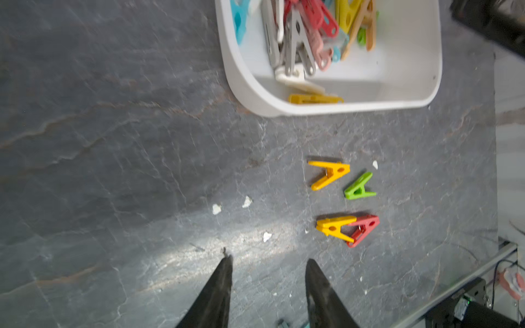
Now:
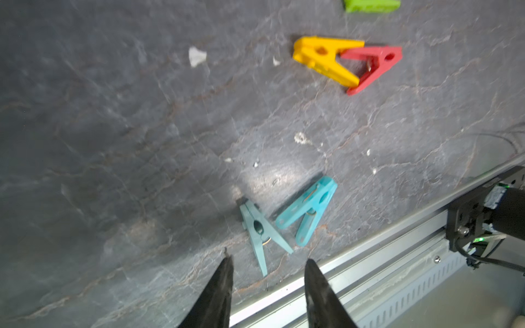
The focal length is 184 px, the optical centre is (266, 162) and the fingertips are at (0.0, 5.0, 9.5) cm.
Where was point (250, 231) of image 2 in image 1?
out of view
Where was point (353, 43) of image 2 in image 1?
[350, 219]
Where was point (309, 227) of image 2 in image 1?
out of view
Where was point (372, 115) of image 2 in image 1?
[363, 253]
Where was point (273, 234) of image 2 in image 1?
out of view
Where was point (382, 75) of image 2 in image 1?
[368, 233]
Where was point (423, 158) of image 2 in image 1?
[400, 278]
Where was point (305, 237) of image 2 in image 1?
out of view
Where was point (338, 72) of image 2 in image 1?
[342, 237]
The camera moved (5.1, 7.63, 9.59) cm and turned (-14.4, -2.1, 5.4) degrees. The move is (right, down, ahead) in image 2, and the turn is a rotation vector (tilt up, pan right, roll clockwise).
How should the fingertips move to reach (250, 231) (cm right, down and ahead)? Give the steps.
Match in image 1: out of view, so can't triangulate
Estimated depth ~ 12.4 cm
Right of the camera ~ -1.1 cm
Down from the camera ~ 4.4 cm
Offset = (right, down, depth) - fingertips = (-1.1, 4.4, 12.4) - (0.0, 5.0, 9.5) = (-1.1, -0.6, 2.9) cm
Is that point where the fingertips would close? no
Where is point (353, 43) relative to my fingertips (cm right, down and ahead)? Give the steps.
Match in image 1: (350, 219)
Lens distortion: small, but non-square pixels can throw off triangulation
Estimated depth ~ 12.7 cm
Right of the camera ~ 6.0 cm
Down from the camera ~ -7.8 cm
Offset = (right, down, depth) - fingertips = (6.0, -7.8, 12.7) - (0.0, 5.0, 9.5) = (6.0, -12.8, 3.2) cm
Is that point where the fingertips would close? no
